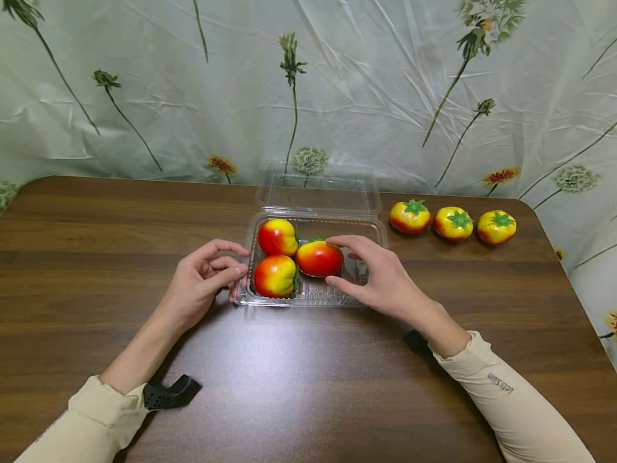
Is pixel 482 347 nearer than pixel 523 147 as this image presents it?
Yes

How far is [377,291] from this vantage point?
1.277 ft

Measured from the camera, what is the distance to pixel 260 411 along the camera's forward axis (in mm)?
403

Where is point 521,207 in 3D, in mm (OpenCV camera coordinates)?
(466, -58, 603)

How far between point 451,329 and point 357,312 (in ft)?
0.507

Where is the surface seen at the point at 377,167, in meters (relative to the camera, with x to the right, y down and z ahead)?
(0.151, -0.154, 0.640)

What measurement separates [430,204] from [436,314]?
0.398 m

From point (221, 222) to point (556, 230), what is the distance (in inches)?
30.62

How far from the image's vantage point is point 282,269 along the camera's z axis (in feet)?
1.459

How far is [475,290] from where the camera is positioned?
0.510 m

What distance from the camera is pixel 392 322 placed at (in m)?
0.468

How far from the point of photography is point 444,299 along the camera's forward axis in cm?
50.5

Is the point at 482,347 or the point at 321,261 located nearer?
the point at 482,347

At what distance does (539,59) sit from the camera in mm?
395

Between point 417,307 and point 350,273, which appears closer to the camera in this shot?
point 417,307

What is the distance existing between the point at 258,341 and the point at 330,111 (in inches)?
17.30

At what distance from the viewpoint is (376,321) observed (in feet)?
1.536

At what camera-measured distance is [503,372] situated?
345mm

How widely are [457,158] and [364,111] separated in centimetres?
20.9

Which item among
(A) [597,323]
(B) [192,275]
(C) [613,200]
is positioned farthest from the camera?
(C) [613,200]

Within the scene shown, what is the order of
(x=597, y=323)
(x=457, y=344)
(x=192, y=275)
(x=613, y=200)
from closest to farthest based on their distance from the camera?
(x=457, y=344)
(x=192, y=275)
(x=597, y=323)
(x=613, y=200)

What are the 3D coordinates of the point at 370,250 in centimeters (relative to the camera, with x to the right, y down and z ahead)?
(8.7, 3.0, 41.1)

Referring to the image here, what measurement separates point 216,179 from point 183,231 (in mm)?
194
